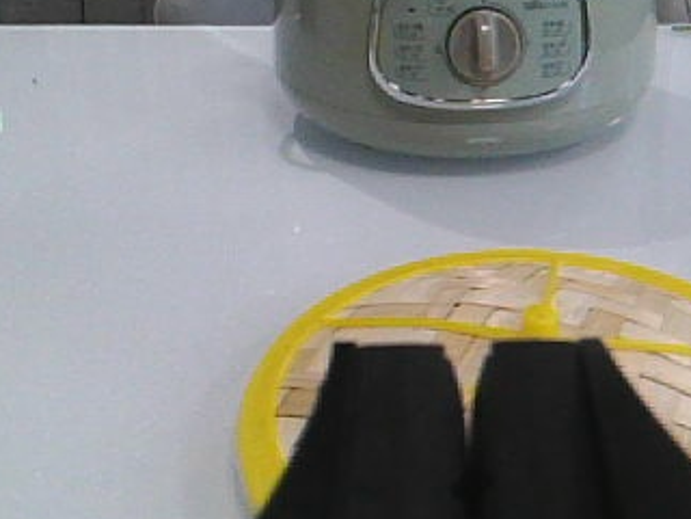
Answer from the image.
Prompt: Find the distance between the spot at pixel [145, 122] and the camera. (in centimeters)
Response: The camera is 70.0 centimeters from the spot at pixel [145, 122].

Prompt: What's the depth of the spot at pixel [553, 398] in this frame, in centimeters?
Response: 10.9 centimeters from the camera.

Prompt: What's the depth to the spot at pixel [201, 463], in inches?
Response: That's 16.1 inches.

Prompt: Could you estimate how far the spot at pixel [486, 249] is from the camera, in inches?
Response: That's 19.5 inches.

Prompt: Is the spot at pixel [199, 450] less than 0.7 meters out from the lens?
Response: Yes

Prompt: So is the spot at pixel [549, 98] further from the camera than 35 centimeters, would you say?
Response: Yes

